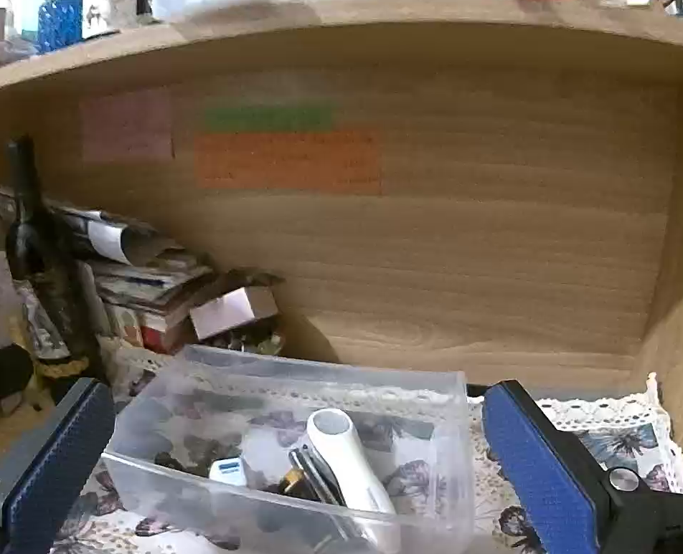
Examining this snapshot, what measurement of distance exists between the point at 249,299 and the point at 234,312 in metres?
0.020

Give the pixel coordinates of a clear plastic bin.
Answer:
(442, 533)

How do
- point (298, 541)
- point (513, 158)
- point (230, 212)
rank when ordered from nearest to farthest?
point (298, 541), point (513, 158), point (230, 212)

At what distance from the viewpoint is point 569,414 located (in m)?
0.387

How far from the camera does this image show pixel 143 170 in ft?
1.606

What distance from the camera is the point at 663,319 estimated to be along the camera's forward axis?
14.60 inches

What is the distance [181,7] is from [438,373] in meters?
0.328

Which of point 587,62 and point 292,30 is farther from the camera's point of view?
point 587,62

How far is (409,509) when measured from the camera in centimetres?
31.1

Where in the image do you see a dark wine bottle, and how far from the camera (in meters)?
[44,275], 0.347 meters

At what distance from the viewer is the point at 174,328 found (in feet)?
1.457

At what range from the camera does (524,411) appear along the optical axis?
97mm

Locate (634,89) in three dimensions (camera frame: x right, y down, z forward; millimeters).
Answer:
(293, -177, 337)

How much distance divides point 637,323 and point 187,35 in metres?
0.503

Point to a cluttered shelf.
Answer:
(381, 31)

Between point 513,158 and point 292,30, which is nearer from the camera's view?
point 292,30

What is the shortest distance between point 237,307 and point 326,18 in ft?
1.018

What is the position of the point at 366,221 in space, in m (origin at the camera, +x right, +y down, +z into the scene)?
(0.026, -0.057, 0.454)

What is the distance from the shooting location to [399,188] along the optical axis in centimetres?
43.4

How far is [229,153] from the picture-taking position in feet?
1.507
